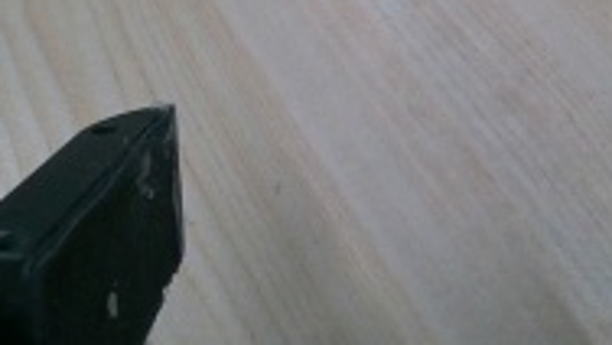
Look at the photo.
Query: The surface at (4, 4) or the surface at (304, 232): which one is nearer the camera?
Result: the surface at (304, 232)
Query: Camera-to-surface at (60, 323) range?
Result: about 7.0 cm
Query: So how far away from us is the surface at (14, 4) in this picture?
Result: about 17.2 cm
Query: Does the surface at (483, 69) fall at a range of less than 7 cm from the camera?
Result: no
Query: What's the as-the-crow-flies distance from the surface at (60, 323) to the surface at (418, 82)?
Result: about 10.1 cm
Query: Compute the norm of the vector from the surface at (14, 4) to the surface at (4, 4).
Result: about 0.2 cm
